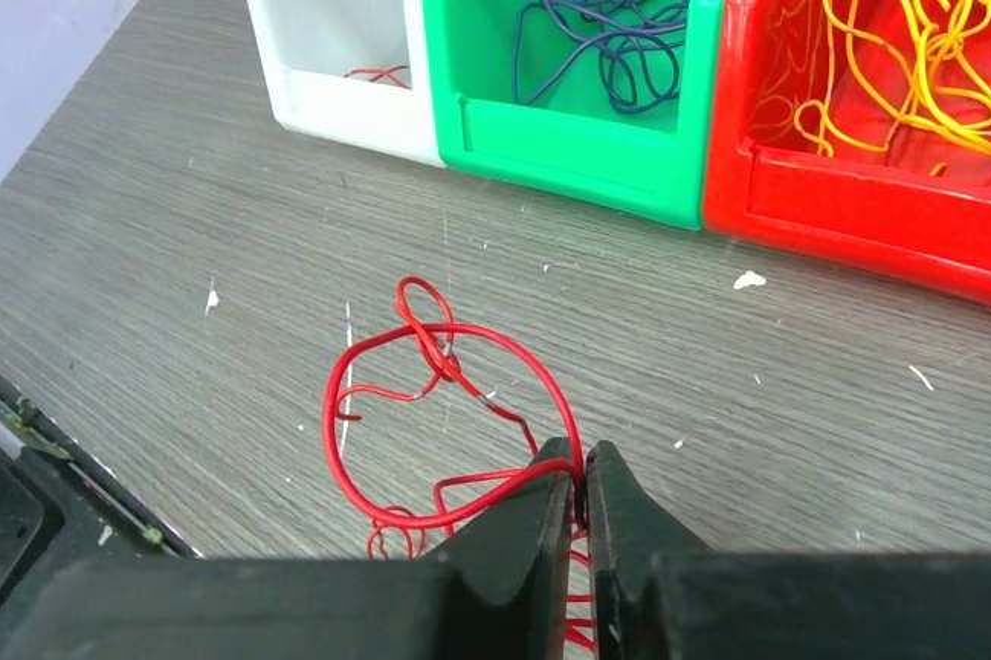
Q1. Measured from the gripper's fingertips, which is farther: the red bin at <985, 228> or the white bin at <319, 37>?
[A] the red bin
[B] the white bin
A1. B

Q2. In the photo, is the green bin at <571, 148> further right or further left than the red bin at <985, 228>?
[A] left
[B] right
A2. A

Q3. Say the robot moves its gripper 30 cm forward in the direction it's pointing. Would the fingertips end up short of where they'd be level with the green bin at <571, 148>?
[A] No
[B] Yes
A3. A

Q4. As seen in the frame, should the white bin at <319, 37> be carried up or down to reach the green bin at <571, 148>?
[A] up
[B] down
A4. B

